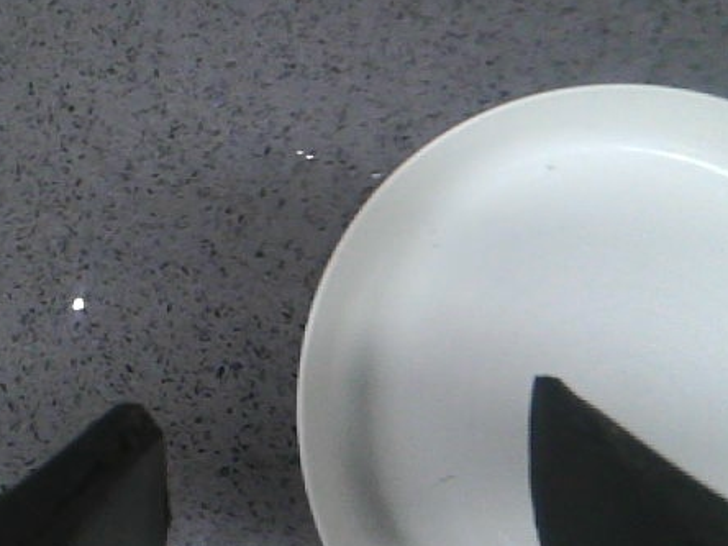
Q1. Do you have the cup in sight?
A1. no

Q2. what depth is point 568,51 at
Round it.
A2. ~0.26 m

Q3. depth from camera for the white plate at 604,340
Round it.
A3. ~0.24 m

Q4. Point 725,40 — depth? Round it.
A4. ~0.26 m

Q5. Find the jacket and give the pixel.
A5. jacket not visible

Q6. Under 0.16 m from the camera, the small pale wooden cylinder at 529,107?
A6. can't see any small pale wooden cylinder

